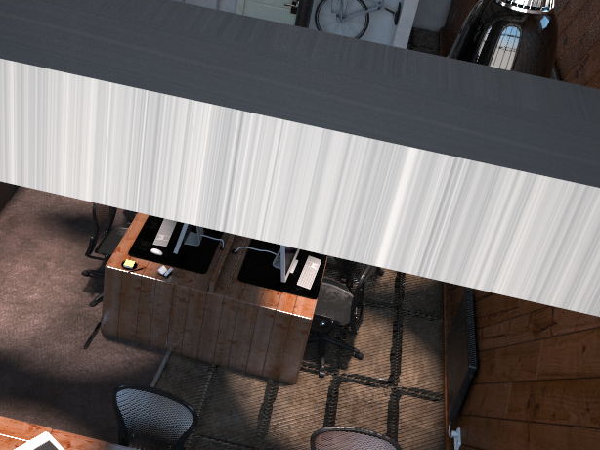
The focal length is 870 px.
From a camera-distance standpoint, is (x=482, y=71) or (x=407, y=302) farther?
(x=407, y=302)

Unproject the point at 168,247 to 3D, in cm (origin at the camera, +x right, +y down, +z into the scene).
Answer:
(-113, 19, 737)

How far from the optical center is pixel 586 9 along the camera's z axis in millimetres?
5994

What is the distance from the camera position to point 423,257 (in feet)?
1.22

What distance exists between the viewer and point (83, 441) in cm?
553

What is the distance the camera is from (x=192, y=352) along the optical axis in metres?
7.35

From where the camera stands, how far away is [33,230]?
27.6 ft

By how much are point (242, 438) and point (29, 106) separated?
6649 millimetres

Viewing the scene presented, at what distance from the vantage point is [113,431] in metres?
6.57

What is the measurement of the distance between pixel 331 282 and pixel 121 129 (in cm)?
742

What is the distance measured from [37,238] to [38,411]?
224 centimetres

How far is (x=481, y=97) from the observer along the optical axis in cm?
40

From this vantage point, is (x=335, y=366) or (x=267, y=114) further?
(x=335, y=366)

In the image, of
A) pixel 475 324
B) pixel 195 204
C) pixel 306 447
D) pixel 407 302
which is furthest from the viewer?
pixel 407 302

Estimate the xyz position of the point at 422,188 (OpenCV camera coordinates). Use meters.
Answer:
(0.05, -0.01, 0.35)

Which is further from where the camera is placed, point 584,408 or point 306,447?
point 306,447

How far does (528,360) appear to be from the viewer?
5519 mm

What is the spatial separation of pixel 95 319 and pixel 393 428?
272 cm

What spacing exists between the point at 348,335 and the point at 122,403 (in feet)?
9.43

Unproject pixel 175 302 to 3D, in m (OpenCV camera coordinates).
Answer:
(-1.03, 0.64, 7.09)

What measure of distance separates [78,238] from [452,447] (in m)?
4.04

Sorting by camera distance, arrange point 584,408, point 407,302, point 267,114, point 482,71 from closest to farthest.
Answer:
1. point 267,114
2. point 482,71
3. point 584,408
4. point 407,302

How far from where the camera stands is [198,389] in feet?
23.3
